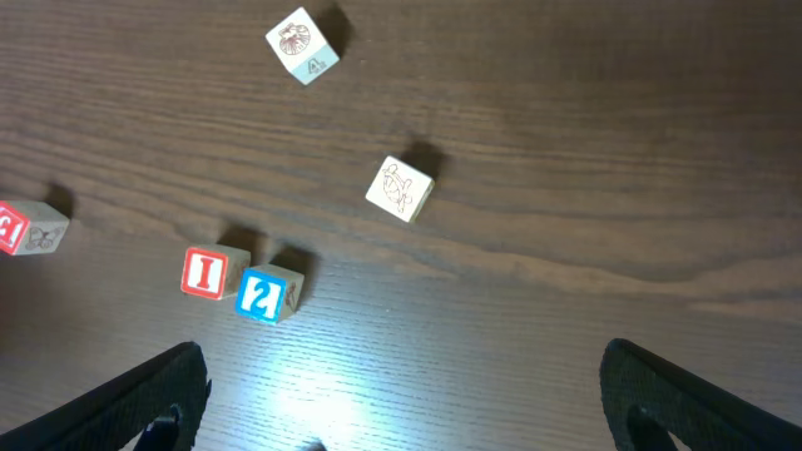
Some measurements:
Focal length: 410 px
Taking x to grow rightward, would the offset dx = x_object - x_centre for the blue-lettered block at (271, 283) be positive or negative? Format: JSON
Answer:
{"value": "negative"}
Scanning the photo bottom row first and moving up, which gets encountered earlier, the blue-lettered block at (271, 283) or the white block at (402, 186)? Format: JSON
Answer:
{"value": "the blue-lettered block"}
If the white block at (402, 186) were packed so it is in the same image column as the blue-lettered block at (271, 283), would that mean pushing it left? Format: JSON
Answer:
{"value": "yes"}
